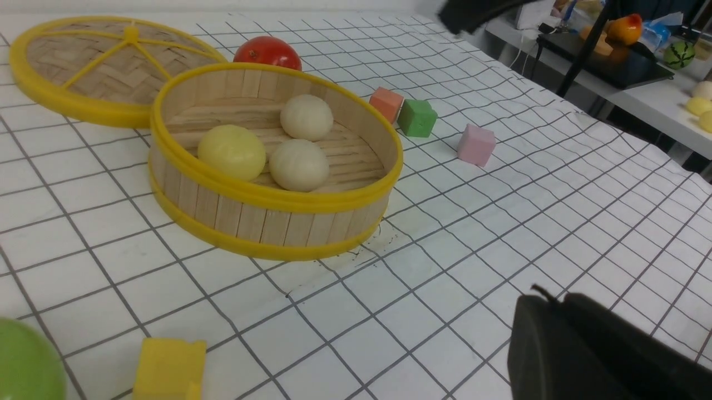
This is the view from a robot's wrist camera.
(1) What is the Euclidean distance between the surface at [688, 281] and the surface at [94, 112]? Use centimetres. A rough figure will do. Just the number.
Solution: 63
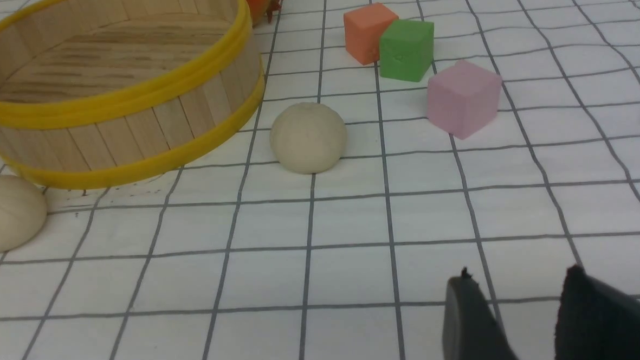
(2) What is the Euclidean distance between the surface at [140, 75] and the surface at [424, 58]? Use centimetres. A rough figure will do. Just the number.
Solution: 23
